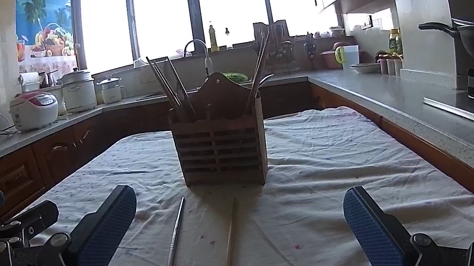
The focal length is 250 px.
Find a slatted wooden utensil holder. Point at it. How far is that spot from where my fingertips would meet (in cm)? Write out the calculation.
Where the fingertips would meet: at (240, 182), depth ≈ 12.9 cm
Slatted wooden utensil holder: at (223, 148), depth ≈ 39.1 cm
Forward = object depth − fingertip depth = 39.1 − 12.9 = 26.2 cm
Right of the fingertips ≈ -2.5 cm
Down from the fingertips ≈ 1.7 cm
Straight-line distance = √(forward² + right² + down²) = √(26.2² + (-2.5)² + 1.7²) = 26.4 cm
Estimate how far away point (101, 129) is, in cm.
154.4
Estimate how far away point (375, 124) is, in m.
0.572
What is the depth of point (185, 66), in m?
2.012
